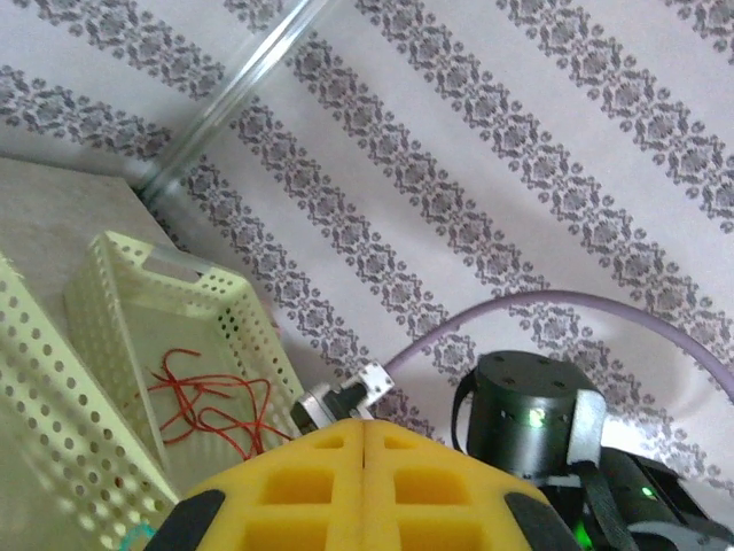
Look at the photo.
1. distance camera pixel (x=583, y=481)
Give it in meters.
0.250 meters.
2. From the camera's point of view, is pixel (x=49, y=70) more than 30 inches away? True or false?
False.
